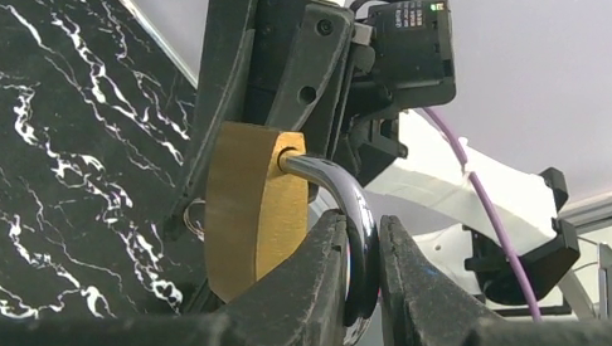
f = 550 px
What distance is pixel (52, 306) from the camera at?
0.56 meters
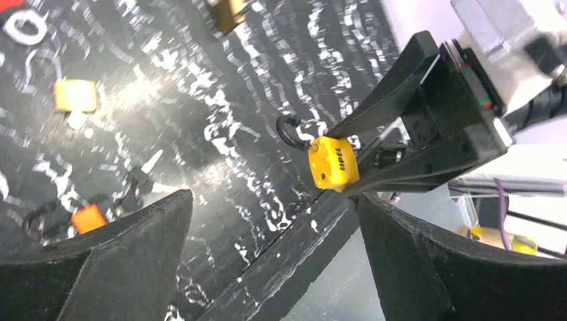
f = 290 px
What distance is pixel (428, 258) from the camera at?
0.08 meters
